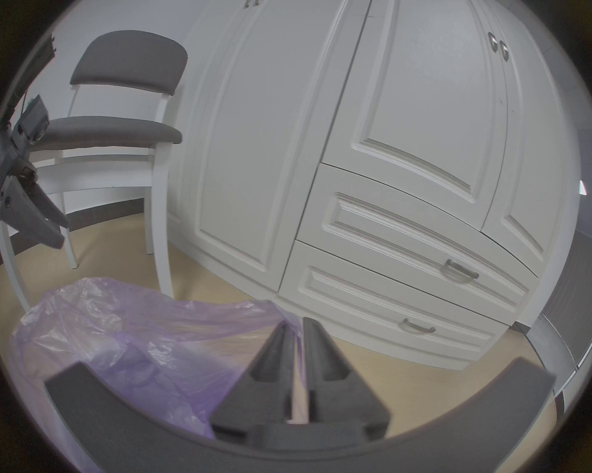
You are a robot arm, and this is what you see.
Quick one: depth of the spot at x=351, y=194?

Its depth is about 308mm.

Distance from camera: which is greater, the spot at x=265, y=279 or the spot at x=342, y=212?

Farther: the spot at x=265, y=279

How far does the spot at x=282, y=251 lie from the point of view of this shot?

Looks like 403mm.

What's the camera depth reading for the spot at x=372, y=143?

About 266mm from the camera.

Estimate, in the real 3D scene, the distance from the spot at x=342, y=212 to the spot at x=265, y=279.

Roughly 284mm in a straight line.

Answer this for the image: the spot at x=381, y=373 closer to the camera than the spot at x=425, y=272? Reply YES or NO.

NO

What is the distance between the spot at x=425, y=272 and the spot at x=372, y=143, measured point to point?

Roughly 295mm.

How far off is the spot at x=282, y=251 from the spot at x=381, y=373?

~457mm

